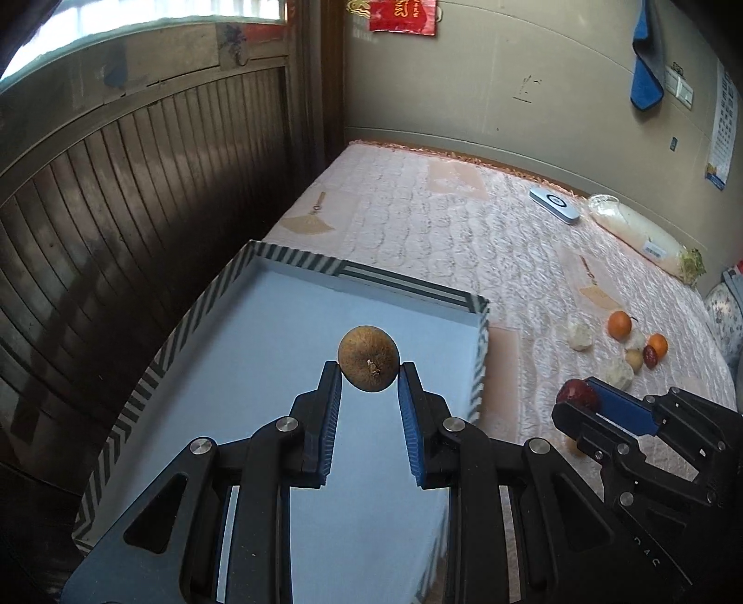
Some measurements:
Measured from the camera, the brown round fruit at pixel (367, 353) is 112mm away.
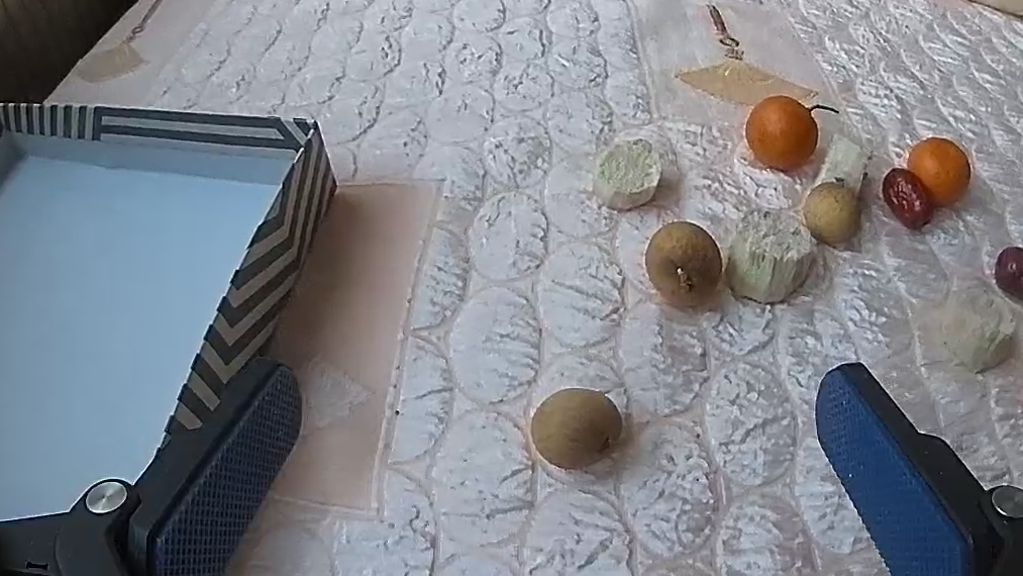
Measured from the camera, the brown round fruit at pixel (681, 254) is 204mm away.
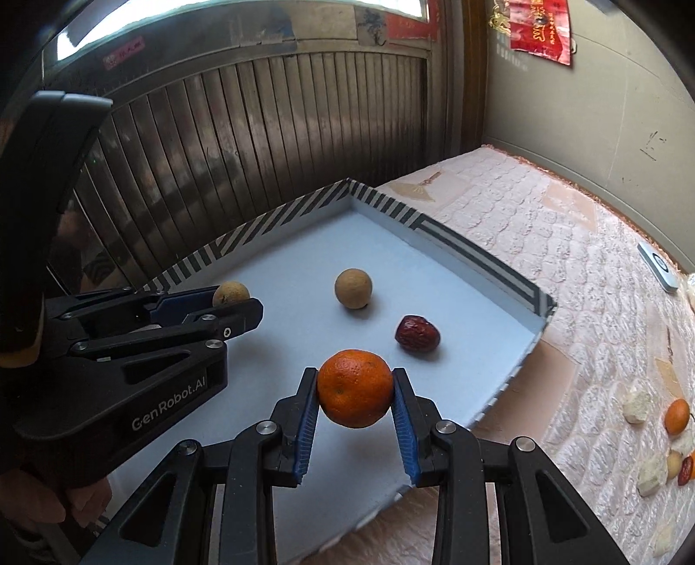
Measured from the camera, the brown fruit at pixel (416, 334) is 155mm away.
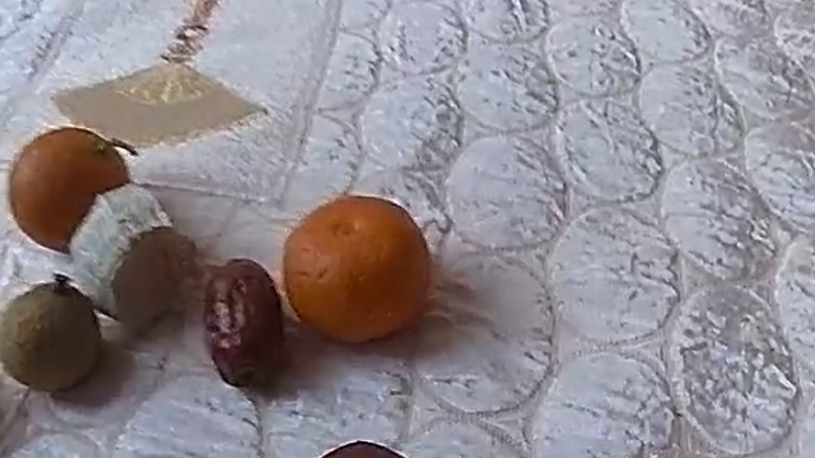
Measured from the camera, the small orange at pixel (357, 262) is 177mm away.
